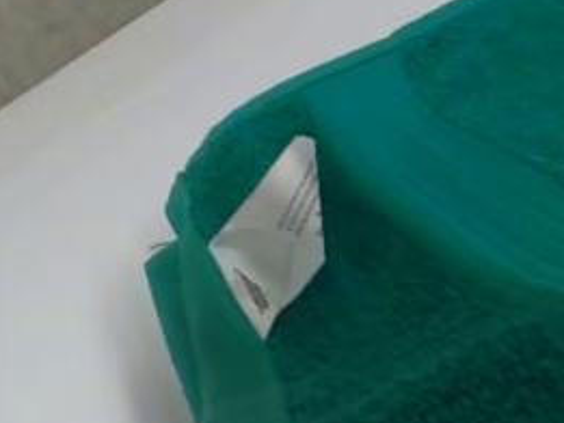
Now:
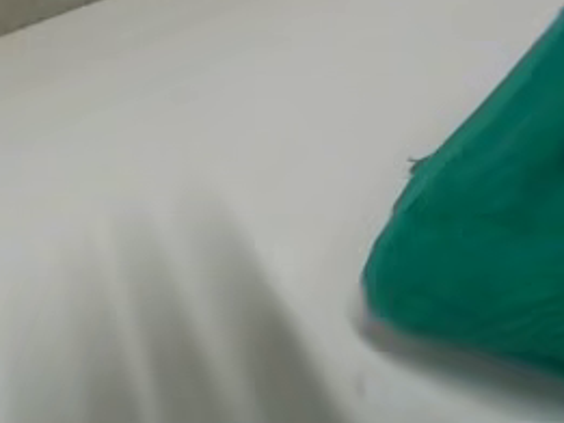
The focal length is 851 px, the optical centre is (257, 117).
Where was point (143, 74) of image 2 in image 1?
[282, 25]
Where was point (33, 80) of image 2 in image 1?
[160, 65]
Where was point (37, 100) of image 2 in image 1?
[173, 80]
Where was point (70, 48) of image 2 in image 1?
[186, 27]
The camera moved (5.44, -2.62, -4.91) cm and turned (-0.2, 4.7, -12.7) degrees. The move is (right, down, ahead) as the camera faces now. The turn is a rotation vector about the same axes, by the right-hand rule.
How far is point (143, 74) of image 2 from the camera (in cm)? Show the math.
Same point in image 1: (282, 25)
Lens distortion: small
Without the rotation = (282, 25) rotated by (0.2, -4.7, 12.7) degrees = (233, 22)
Parallax in x = 233 - 143 = 90 px
Pixels from centre = 233 - 257 = -24 px
Depth = (focal length × move right - pixels from centre × move ahead) / parallax = (851 × 5.44 - (-24) × (-4.91)) / 90 = (4629.44 - 117.84) / 90 = 4511.6 / 90 = 50.1 cm
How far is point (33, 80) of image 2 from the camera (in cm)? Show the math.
Same point in image 1: (160, 65)
Lens distortion: small
Without the rotation = (160, 65) rotated by (0.2, -4.7, 12.7) degrees = (103, 33)
Parallax in x = 103 - 33 = 70 px
Pixels from centre = 103 - 257 = -154 px
Depth = (focal length × move right - pixels from centre × move ahead) / parallax = (851 × 5.44 - (-154) × (-4.91)) / 70 = (4629.44 - 756.14) / 70 = 3873.3 / 70 = 55.3 cm
